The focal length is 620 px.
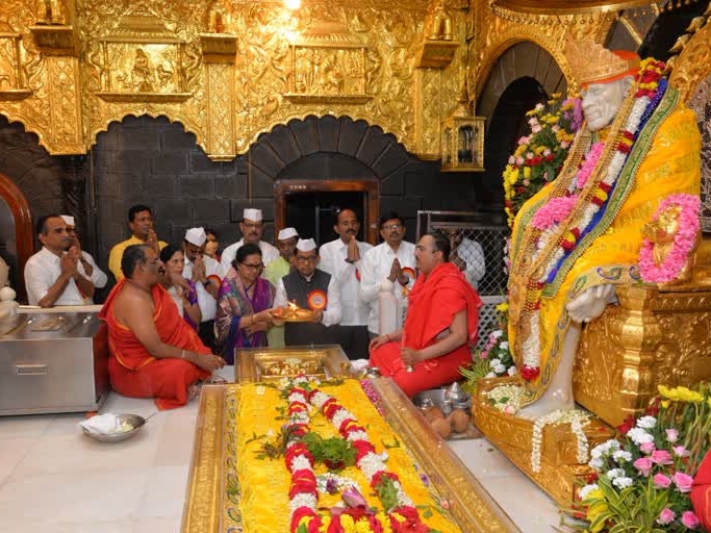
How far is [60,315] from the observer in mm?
5244

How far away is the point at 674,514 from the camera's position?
272 cm

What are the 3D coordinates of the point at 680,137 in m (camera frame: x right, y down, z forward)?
(1.80, -0.71, 3.48)

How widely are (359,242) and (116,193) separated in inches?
126

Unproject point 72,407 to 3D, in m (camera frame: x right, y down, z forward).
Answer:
(-2.08, 1.04, 4.49)

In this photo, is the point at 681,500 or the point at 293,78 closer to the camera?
the point at 681,500

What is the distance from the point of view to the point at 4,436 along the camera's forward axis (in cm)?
419

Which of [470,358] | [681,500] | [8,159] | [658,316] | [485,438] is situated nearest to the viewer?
[681,500]

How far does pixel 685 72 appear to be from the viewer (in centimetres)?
447

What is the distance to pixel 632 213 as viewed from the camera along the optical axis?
11.9ft

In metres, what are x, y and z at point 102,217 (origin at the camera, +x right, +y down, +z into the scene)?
(-3.28, -0.64, 7.92)

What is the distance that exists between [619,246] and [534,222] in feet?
1.86

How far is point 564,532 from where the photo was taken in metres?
3.10

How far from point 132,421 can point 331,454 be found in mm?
1776

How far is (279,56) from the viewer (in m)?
7.97

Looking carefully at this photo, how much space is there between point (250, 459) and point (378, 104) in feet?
19.9

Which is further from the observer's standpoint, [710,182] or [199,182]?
[199,182]

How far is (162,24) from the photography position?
7.75m

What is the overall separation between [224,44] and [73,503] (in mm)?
5907

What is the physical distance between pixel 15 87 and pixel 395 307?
217 inches

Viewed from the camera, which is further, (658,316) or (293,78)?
(293,78)

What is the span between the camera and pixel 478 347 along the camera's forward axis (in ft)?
18.5

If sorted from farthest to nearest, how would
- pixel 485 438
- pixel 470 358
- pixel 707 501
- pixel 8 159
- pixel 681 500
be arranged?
pixel 8 159, pixel 470 358, pixel 485 438, pixel 681 500, pixel 707 501
